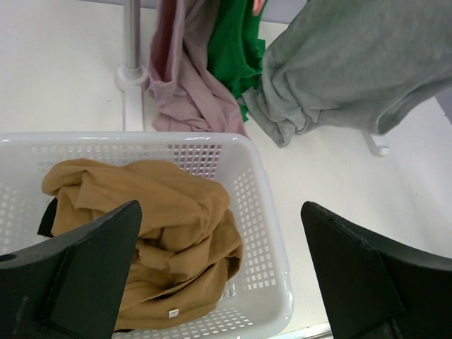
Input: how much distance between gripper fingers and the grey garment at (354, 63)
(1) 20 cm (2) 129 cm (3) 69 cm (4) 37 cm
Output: 4
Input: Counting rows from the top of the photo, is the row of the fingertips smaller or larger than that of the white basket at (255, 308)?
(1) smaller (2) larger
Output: 1
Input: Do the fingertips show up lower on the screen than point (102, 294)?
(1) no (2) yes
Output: 1
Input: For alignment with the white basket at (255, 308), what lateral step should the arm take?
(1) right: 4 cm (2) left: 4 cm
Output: 1
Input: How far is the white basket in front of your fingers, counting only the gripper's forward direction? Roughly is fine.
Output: 1 cm.
